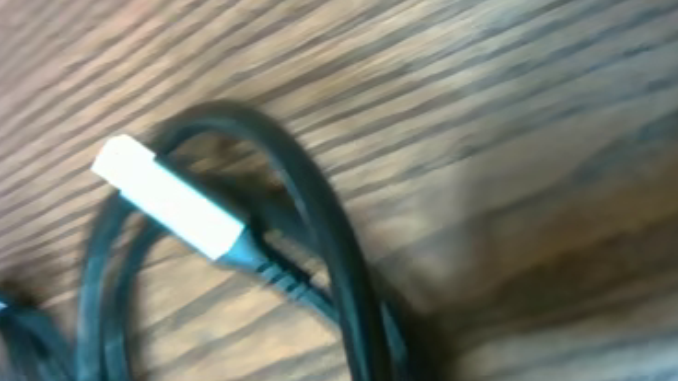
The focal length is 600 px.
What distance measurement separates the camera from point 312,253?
0.398 ft

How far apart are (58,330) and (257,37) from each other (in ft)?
0.39

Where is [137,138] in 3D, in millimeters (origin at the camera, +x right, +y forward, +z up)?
(-45, 143, 11)

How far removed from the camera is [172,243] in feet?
0.48

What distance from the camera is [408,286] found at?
112 millimetres

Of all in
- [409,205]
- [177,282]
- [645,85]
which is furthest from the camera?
[177,282]

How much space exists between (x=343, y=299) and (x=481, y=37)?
1.80 inches

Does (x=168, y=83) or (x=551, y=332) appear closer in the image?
(x=551, y=332)

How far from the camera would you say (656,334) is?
0.09m

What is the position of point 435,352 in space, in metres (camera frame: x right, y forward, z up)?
(0.019, 0.112, -0.031)

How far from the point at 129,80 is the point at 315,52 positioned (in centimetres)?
5.1

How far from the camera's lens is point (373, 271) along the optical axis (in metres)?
0.12

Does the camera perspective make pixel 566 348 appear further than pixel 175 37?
No

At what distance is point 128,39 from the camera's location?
13.6cm

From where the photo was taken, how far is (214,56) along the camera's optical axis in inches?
4.86

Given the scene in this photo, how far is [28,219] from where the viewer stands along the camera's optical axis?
0.582ft

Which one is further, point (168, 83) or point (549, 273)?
point (168, 83)

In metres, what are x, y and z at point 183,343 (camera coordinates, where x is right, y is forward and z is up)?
(-0.039, 0.155, -0.039)

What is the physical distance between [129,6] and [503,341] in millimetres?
102

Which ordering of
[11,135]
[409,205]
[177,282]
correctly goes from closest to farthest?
[409,205]
[177,282]
[11,135]

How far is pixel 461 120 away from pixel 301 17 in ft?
0.12

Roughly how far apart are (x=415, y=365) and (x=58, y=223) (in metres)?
0.11

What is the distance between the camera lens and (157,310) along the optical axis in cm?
15.7
